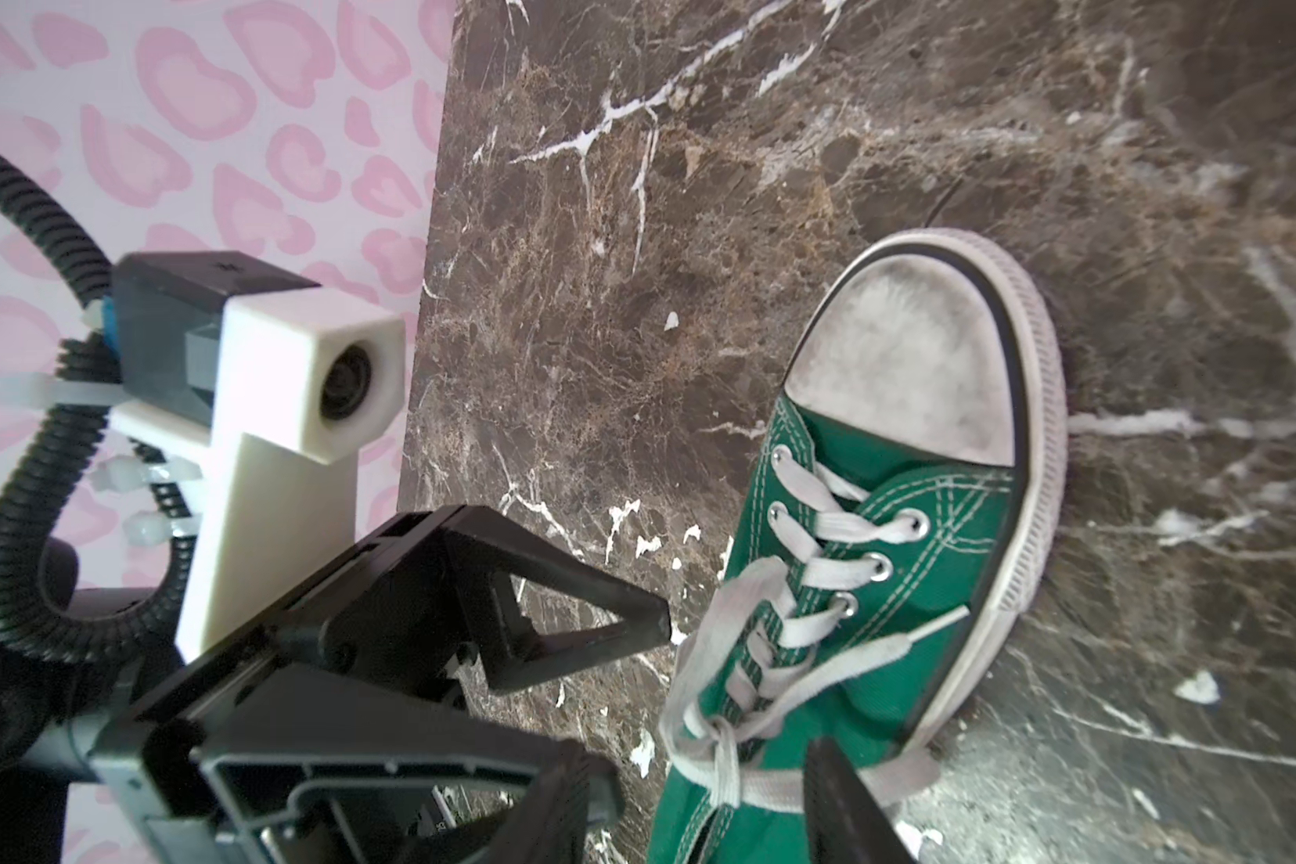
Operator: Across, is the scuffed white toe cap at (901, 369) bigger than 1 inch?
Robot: yes
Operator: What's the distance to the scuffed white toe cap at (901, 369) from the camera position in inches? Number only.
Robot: 5.8
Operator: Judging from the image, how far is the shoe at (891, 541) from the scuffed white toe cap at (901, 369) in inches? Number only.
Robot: 1.8
